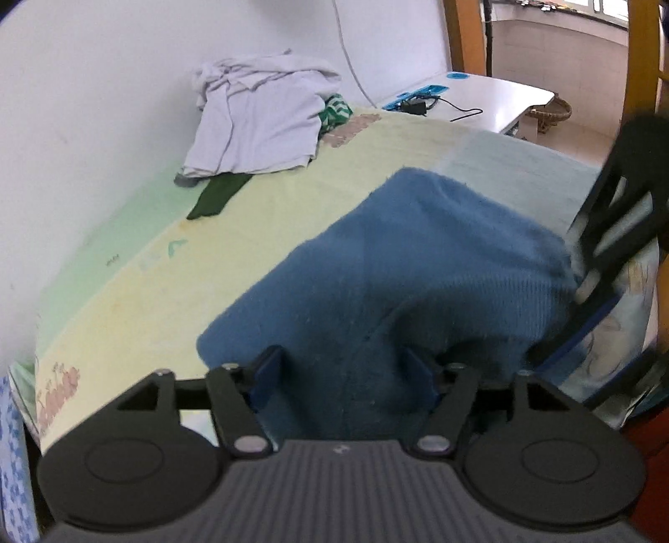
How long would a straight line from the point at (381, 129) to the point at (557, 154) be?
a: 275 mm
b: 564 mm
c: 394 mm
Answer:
a
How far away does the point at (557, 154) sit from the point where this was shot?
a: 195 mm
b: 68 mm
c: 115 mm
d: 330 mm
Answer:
d
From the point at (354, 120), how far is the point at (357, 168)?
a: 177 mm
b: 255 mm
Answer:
a
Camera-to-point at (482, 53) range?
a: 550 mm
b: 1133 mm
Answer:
b
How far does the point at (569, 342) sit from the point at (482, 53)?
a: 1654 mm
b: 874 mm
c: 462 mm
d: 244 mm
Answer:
a
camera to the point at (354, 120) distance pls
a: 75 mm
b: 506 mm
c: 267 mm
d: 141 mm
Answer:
b
